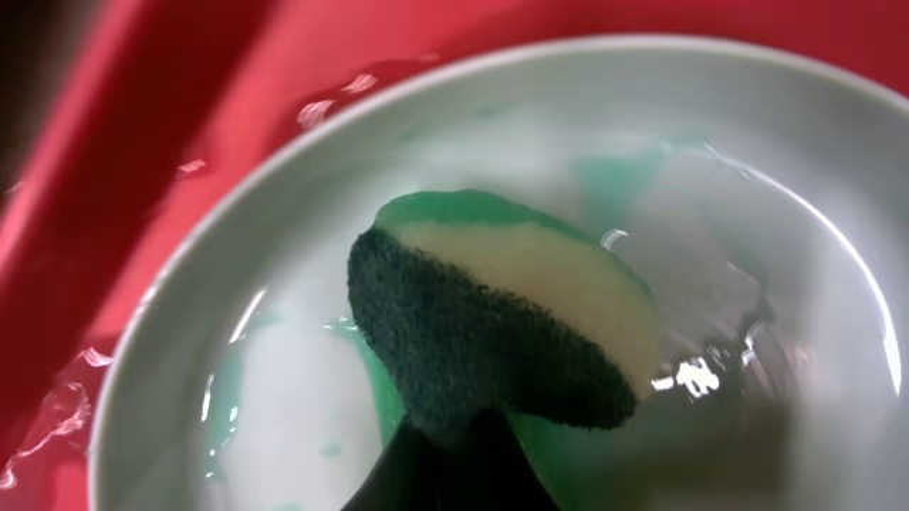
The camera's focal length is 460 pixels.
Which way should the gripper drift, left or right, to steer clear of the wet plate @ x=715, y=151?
Left.

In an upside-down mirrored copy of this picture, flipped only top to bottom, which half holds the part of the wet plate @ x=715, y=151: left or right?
Right.

